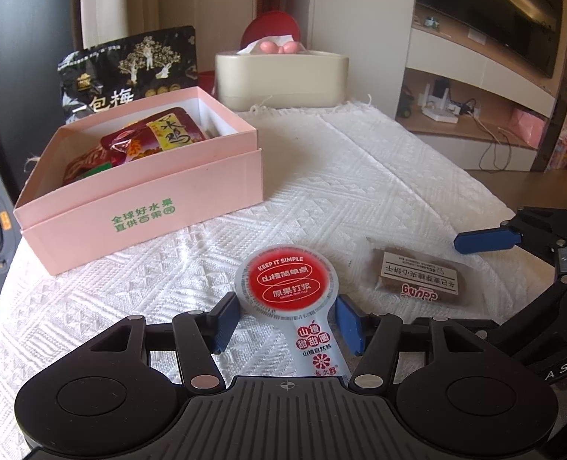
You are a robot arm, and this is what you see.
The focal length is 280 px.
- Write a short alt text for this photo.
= A black gripper reaches toward a small red-lidded package on a white tablecloth, with a pink box of packaged snacks behind it.
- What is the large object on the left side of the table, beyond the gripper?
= It is an open pink box with packaged items inside and green writing on its side.
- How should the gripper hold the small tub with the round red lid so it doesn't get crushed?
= Gently, by its sides
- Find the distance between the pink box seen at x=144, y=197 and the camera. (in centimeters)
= 17.9
